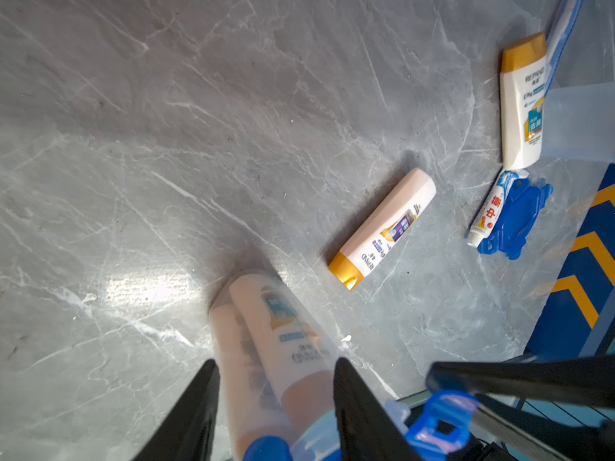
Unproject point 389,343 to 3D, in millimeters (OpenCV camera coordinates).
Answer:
(101, 134, 344)

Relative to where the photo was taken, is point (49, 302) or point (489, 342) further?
point (489, 342)

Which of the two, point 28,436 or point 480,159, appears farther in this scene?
point 480,159

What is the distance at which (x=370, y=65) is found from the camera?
0.209 m

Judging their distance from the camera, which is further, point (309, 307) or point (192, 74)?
point (309, 307)

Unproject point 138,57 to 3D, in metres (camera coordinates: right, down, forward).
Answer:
(-0.097, -0.092, 0.135)

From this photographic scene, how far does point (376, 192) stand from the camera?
0.833 ft

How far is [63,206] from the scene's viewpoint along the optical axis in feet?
0.452

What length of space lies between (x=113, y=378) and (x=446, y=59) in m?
0.375

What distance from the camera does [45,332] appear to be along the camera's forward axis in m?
0.152

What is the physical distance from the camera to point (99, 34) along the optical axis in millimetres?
124

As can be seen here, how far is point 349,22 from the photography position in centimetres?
19.1

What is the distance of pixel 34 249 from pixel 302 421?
175 millimetres

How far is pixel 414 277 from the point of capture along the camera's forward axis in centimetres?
32.5

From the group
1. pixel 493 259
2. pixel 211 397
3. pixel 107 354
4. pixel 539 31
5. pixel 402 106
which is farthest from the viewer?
pixel 493 259

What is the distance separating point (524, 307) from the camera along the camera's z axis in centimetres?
50.3

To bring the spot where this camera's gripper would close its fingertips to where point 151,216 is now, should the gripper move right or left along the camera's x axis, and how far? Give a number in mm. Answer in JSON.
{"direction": "left", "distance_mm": 95}

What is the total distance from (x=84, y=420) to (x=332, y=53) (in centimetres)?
32.2

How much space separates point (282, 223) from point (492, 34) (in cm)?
26.2

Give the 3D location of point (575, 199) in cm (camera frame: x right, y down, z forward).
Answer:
(42.0, -4.6, 46.2)

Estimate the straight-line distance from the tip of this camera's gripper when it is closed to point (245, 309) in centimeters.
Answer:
8.6

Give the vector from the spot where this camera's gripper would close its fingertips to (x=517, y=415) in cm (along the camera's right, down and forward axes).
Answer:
(9.5, 2.1, 2.0)

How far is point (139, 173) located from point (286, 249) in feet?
0.404

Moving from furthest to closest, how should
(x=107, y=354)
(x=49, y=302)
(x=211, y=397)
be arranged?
(x=107, y=354) → (x=49, y=302) → (x=211, y=397)

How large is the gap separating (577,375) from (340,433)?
0.080m

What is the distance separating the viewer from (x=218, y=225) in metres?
0.188

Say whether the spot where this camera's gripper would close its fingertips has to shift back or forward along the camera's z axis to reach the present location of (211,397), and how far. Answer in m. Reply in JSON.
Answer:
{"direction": "back", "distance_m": 0.017}
